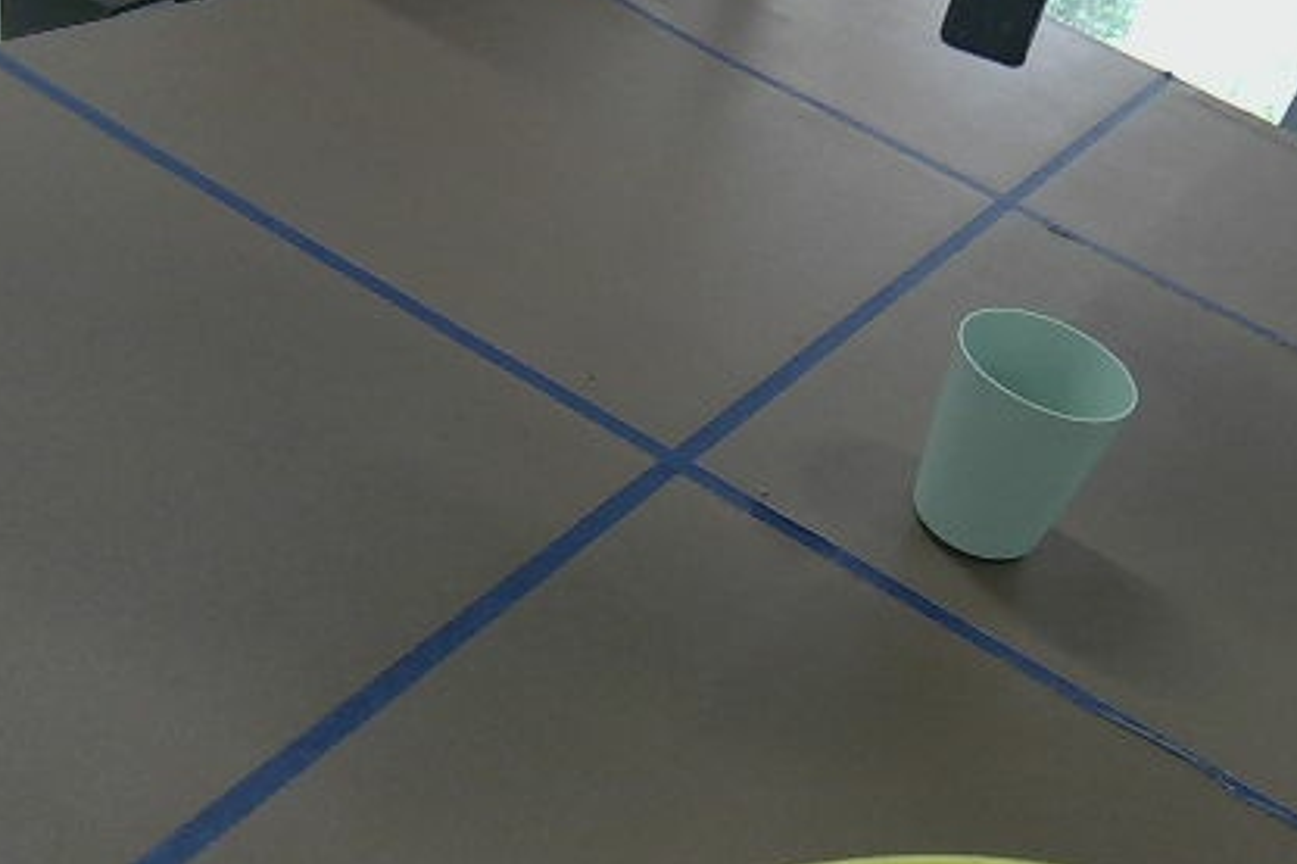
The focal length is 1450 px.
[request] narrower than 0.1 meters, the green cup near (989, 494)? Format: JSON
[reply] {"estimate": true}
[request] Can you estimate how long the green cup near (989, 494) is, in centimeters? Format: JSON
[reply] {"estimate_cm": 10.3}
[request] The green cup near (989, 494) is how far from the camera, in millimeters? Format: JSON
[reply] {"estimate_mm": 579}
